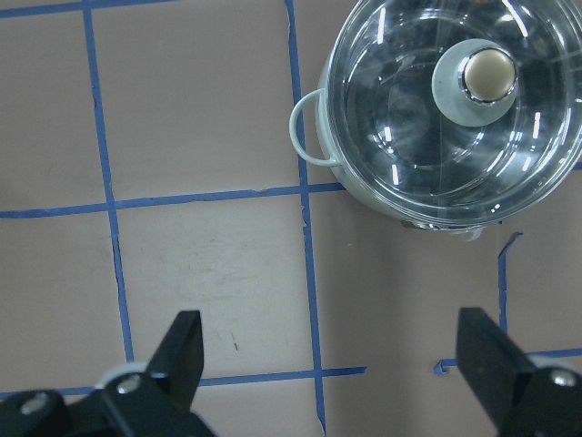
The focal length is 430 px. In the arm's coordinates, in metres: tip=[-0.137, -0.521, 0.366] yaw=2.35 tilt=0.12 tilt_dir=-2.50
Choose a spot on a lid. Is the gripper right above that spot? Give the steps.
Lid: pixel (456, 95)
Going straight down, the gripper lands at: (310, 223)
Gap right in the image ≈ 0.113 m
Gap up in the image ≈ 0.119 m
Image right, in the arm's axes = (cos(yaw), sin(yaw)) = (cos(2.35), sin(2.35)) = (-0.703, 0.711)
Image up, in the arm's axes = (-sin(yaw), cos(yaw)) = (-0.711, -0.703)
Move = gap right · image right + gap up · image up = 0.113 · (-0.703, 0.711) + 0.119 · (-0.711, -0.703) = (-0.164, -0.003) m
Target = tip + move = (-0.137, -0.521) + (-0.164, -0.003) = (-0.301, -0.524) m
Distance to move = √((-0.164)² + (-0.003)²) = 0.164 m
Lined up (within 0.02 m)? 0.164 ≥ 0.02, so no
